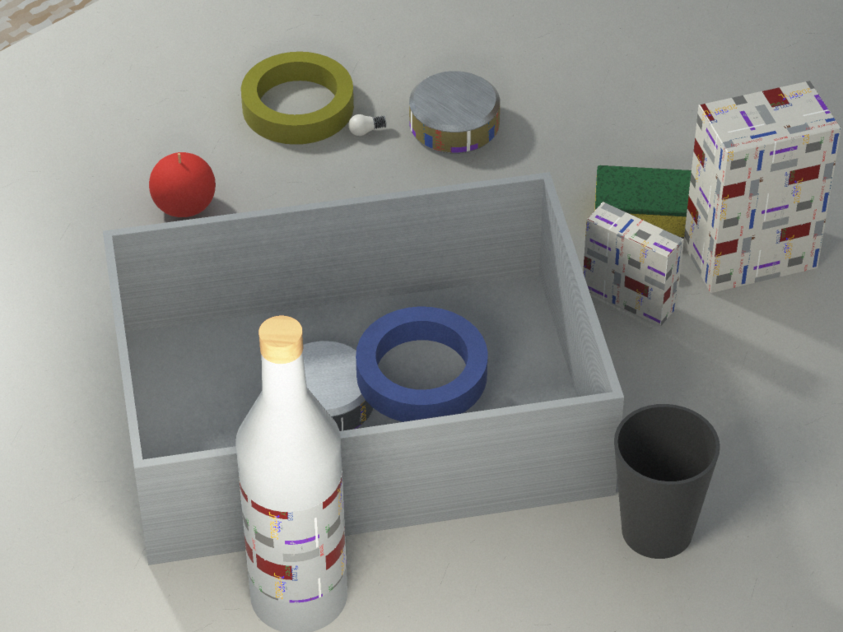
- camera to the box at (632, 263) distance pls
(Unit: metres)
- Looks like 1.99 m.
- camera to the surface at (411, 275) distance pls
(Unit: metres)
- Looks like 2.03 m.
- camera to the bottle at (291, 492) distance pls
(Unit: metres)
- Looks like 1.68 m.
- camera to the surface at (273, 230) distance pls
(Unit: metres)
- Looks like 1.96 m.
